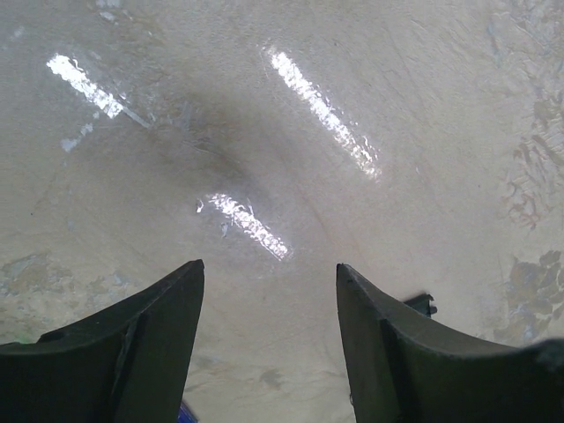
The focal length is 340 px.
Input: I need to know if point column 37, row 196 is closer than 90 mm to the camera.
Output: No
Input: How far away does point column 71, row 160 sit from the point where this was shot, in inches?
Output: 6.6 in
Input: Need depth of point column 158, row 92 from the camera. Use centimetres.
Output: 16.4 cm
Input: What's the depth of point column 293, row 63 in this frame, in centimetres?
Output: 17.2 cm
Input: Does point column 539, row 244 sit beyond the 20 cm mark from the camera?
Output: Yes
